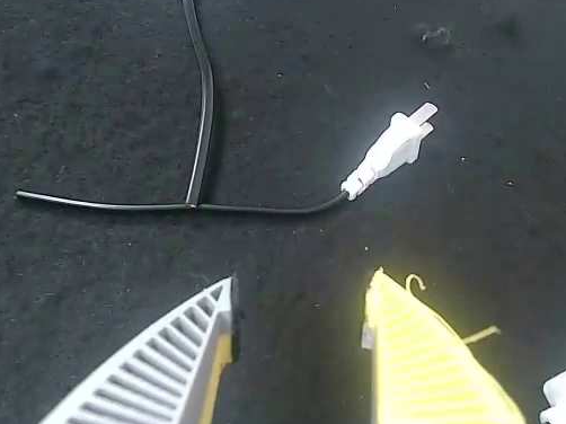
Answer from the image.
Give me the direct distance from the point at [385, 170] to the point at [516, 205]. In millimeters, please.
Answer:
62mm
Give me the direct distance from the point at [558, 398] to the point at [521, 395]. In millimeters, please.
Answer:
14mm
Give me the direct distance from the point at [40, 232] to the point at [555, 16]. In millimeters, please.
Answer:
295mm
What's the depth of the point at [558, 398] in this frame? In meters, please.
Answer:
0.170m
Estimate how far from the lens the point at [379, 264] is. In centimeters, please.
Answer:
20.2cm
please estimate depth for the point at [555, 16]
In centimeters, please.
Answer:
29.7cm
